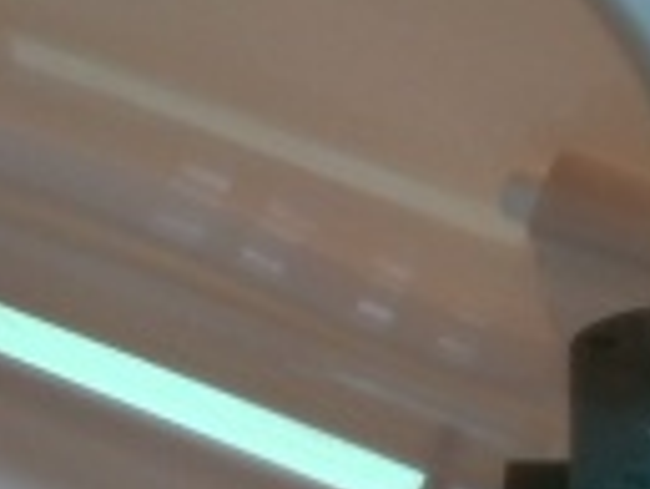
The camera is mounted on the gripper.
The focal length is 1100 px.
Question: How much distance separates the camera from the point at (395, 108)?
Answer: That's 17.7 cm.

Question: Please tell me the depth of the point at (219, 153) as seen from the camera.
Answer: 19.9 cm or so.

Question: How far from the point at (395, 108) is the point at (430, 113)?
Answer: Around 0.7 cm, point to point.

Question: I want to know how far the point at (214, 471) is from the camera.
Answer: 20.5 cm.

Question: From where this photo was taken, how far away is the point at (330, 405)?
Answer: Depth: 18.9 cm.

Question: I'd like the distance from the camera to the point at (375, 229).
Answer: Its depth is about 18.6 cm.

